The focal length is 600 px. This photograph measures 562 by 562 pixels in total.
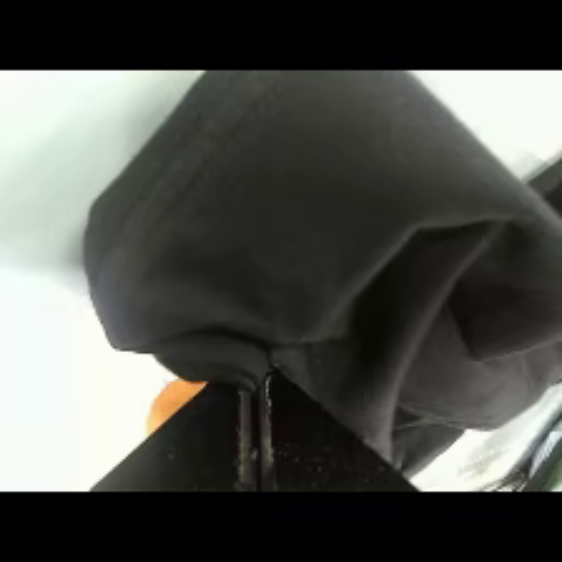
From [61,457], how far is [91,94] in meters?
0.12

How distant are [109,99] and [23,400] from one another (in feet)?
0.28

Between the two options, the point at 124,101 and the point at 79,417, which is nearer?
the point at 124,101

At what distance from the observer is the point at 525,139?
0.27 metres

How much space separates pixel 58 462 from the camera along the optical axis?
0.19 metres

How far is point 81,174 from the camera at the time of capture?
13.8cm

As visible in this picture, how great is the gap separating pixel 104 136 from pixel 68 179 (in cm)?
1.3

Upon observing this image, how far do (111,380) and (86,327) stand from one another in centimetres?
2.6

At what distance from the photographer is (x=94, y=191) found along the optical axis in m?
0.14

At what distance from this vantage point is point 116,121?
13.6 centimetres

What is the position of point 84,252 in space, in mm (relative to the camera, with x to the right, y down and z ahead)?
(-44, -10, 150)

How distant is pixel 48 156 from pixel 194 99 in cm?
3.7

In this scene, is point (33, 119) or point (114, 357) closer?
point (33, 119)

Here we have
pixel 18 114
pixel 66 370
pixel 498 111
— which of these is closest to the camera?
pixel 18 114

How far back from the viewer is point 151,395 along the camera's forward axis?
0.658 ft

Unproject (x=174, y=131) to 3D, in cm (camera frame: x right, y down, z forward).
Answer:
(-2.1, -3.8, 14.4)

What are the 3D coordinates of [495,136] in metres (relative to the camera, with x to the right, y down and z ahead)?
(0.096, -0.063, 0.248)

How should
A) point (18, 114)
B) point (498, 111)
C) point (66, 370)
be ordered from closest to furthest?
point (18, 114) < point (66, 370) < point (498, 111)

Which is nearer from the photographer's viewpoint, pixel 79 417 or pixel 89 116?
pixel 89 116

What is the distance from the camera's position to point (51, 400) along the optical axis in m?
0.17

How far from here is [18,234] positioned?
137mm

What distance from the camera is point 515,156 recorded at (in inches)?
10.60

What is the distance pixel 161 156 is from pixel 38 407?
3.20 inches
